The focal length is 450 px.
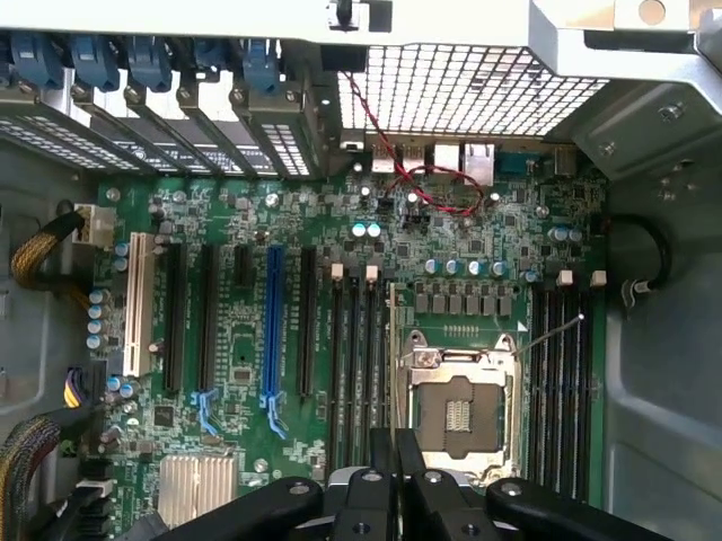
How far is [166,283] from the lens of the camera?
275 mm

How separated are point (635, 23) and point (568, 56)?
2.5cm

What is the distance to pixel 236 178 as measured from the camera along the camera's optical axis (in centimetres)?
28.1

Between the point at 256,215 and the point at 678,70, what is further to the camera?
the point at 256,215

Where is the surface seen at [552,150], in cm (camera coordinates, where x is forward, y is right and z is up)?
(26.0, 11.3, 7.4)

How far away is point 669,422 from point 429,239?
0.16 m

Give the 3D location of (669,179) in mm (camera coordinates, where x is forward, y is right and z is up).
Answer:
(219, 155, 48)

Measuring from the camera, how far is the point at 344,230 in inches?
11.05

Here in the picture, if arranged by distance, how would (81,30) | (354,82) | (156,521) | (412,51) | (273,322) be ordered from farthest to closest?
(273,322), (156,521), (354,82), (412,51), (81,30)

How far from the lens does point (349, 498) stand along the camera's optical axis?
9.9cm

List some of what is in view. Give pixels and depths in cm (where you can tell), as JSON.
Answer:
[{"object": "ram", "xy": [392, 362]}, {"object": "socket", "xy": [460, 407], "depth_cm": 27.5}]

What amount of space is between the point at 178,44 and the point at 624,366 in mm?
286

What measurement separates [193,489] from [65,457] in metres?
0.07

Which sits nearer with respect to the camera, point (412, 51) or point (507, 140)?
point (412, 51)

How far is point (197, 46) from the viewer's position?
16.1cm

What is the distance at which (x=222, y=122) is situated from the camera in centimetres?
19.0

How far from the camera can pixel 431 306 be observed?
10.92 inches

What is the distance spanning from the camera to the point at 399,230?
0.28 metres
